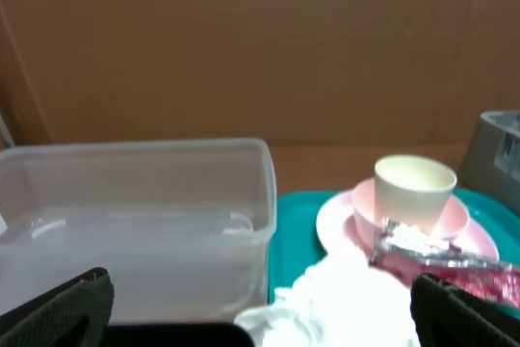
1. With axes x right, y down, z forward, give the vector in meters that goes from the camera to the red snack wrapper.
(0.130, 0.071, 0.274)
